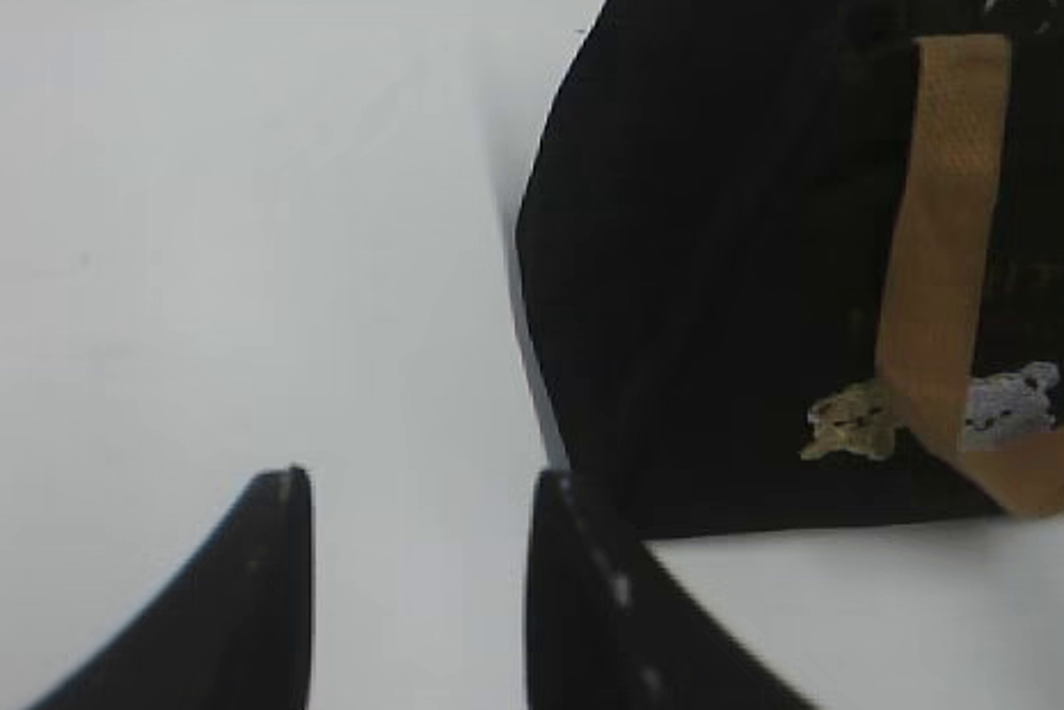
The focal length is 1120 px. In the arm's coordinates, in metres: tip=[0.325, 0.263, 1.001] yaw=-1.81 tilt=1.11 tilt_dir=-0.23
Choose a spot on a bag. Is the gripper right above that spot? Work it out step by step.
Bag: pixel (744, 239)
Where the gripper would land: below the picture
Offset right in the picture ≈ 0.053 m
Offset up in the picture ≈ 0.073 m
Picture right, in the arm's axes = (cos(yaw), sin(yaw)) = (cos(-1.81), sin(-1.81)) = (-0.237, -0.972)
Picture up, in the arm's axes = (-sin(yaw), cos(yaw)) = (0.972, -0.237)
Move = offset right × picture right + offset up × picture up = 0.053 × (-0.237, -0.972) + 0.073 × (0.972, -0.237) = (0.058, -0.069) m
Target = tip + move = (0.325, 0.263) + (0.058, -0.069) = (0.383, 0.194) m
Distance to move = √(0.058² + (-0.069)²) = 0.090 m
Lined up (within 0.02 m)? 0.090 ≥ 0.02, so no
